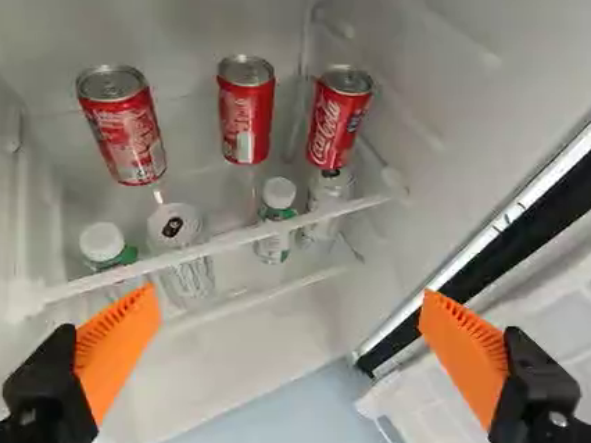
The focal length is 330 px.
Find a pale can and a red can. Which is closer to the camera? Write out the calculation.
Pale can: pixel (343, 90), depth ≈ 31.8 cm
Red can: pixel (111, 90), depth ≈ 27.3 cm
Comparison: 27.3 < 31.8
Closer to the camera: red can
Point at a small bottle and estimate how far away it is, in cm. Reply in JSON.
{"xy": [278, 193], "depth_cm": 40.3}
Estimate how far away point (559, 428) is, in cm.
10.0
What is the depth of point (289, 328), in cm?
65.4
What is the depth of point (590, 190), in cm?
23.5
